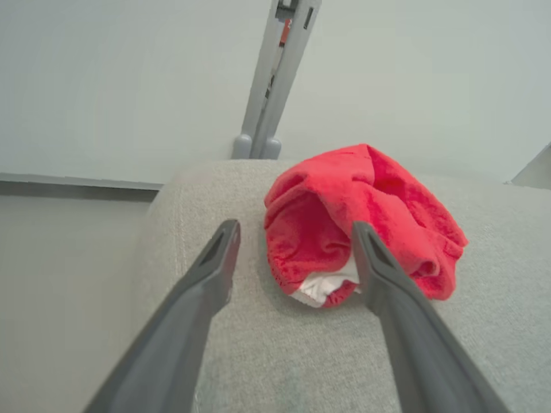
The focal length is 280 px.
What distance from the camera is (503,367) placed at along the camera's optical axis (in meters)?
0.218

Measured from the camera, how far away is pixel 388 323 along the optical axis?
0.073m

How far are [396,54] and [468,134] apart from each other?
0.379 metres

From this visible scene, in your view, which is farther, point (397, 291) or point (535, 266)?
point (535, 266)

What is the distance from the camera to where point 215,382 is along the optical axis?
0.182m

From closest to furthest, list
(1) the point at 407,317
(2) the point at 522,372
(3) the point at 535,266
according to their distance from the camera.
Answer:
(1) the point at 407,317 < (2) the point at 522,372 < (3) the point at 535,266

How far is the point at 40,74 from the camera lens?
44.8 centimetres

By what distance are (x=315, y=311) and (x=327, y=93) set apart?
0.501 m

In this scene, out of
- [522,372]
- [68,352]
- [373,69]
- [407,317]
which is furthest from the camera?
[373,69]

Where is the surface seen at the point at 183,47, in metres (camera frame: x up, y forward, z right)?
(0.268, 0.473, -0.154)

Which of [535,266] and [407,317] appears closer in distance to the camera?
[407,317]

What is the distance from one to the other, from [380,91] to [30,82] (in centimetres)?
65.8

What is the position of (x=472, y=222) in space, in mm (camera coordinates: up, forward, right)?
(-22, 376, 273)

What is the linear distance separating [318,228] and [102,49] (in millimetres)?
484

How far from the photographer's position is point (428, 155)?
79.5 cm

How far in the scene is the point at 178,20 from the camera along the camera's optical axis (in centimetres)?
44.2

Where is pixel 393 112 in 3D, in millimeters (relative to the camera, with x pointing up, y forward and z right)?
(227, 661, 284)

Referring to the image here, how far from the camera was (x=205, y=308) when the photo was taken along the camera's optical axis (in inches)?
3.08

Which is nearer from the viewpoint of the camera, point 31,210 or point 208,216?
point 208,216

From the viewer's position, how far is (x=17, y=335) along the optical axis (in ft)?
1.414

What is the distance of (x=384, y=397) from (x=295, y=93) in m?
0.536

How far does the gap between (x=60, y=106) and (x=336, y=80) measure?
1.697 feet

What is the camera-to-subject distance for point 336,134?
0.674 m
